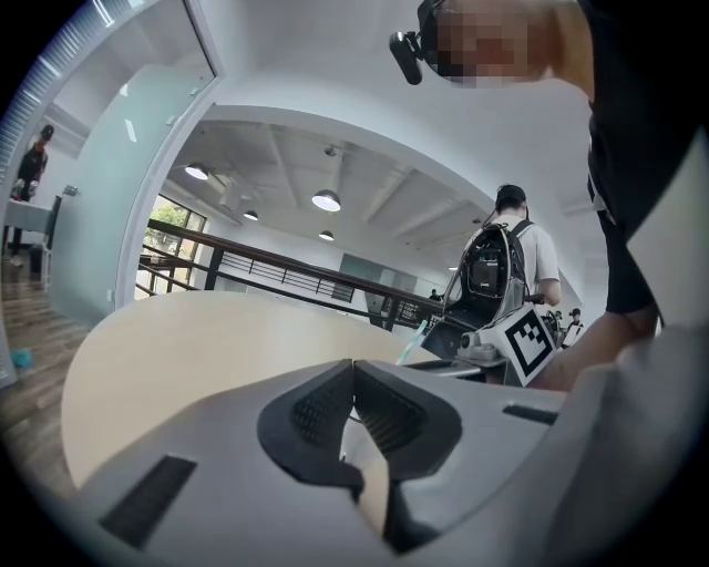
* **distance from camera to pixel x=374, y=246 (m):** 6.76
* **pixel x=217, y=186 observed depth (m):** 3.21
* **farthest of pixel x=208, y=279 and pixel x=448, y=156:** pixel x=448, y=156
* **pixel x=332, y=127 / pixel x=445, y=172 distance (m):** 1.08
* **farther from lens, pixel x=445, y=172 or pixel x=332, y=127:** pixel x=445, y=172
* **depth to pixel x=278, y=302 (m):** 0.80
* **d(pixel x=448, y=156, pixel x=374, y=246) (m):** 5.54
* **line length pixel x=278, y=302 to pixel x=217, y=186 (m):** 4.68
